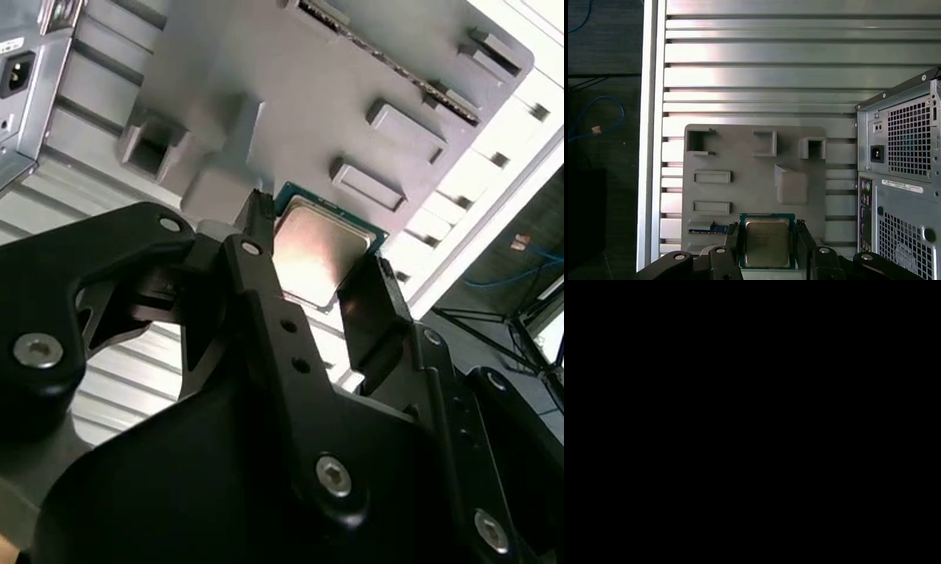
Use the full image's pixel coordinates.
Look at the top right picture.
Tell me how far into the scene the cpu seen at [767, 242] sits, measured from the camera. Answer: about 0.150 m
Estimate, in the real 3D scene, the distance from pixel [616, 61] to the cpu seen at [767, 242]. Answer: about 1.454 m
Please tell me the depth of pixel [799, 63] as seen from the camera. Answer: about 0.366 m
Of the two, pixel [625, 78] and pixel [831, 149], which one is farther back? Answer: pixel [625, 78]
Is pixel [616, 61] less than 3 m away from where the picture was taken? Answer: yes
Pixel [798, 199] is how far from the camera? Answer: about 0.212 m
